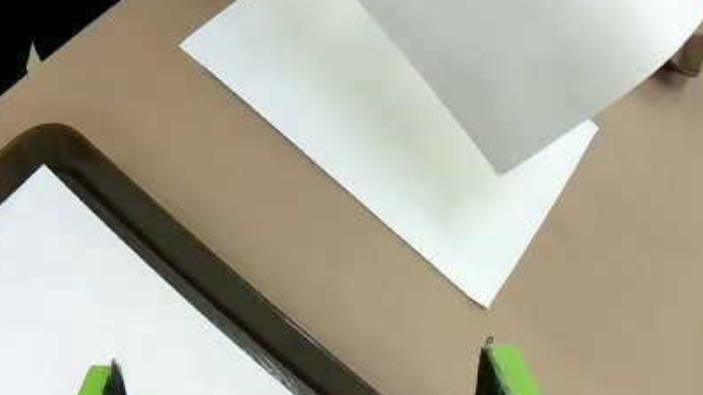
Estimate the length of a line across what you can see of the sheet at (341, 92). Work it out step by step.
Actual size ≈ 30.0 cm
Opposite edges: (218, 15), (542, 218)
Size in the image = √((542 - 218)² + (218 - 15)²) = 382 px
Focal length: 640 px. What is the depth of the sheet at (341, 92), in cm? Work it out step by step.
Distance from the camera = focal length · actual size / size in the image = 640 · 30.0 / 382 = 50.3 cm
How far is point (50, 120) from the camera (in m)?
0.426
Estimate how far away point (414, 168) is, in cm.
46.3
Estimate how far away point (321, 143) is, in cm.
45.7
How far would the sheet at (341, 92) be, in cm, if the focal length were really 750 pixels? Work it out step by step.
Distance from the camera = focal length · actual size / size in the image = 750 · 30.0 / 382 = 58.9 cm
